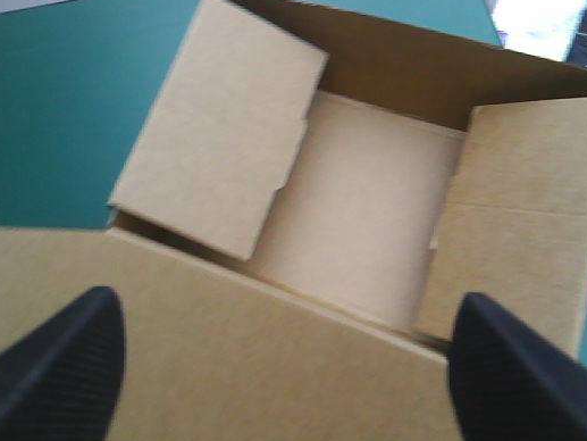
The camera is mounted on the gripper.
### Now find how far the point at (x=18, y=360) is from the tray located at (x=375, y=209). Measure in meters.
0.385 meters

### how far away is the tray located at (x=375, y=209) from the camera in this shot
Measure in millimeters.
456 millimeters

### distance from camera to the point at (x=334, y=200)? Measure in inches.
18.2 inches

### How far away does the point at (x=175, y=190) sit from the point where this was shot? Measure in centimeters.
38.4 centimeters

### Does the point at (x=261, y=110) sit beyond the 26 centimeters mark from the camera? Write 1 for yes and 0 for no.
1

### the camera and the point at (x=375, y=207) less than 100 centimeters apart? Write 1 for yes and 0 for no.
1

